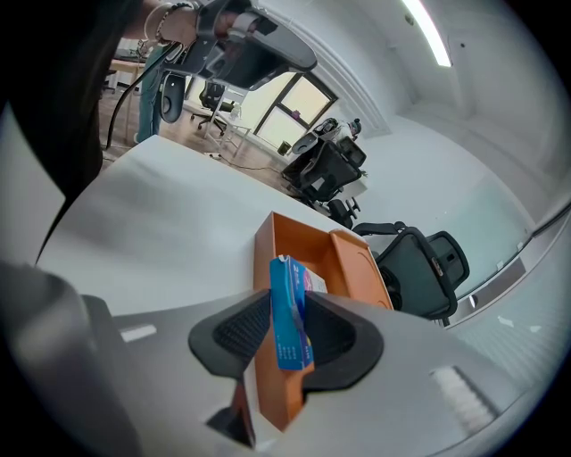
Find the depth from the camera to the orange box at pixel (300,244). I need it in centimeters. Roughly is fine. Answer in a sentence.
The orange box at pixel (300,244) has a depth from the camera of 25cm.

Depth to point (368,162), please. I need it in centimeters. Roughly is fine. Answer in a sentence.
From the viewpoint of this photo, point (368,162) is 227cm away.

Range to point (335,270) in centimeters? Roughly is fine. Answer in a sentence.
The camera sees point (335,270) at a depth of 22cm.

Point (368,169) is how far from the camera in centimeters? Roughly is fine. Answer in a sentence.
Point (368,169) is at a depth of 224cm.

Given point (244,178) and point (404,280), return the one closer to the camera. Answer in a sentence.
Between point (244,178) and point (404,280), the one more in the foreground is point (244,178).

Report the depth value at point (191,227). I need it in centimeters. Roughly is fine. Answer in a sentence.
Looking through the camera, point (191,227) is about 18cm away.

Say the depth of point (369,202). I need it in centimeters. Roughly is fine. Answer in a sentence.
From where the picture was taken, point (369,202) is about 205cm away.

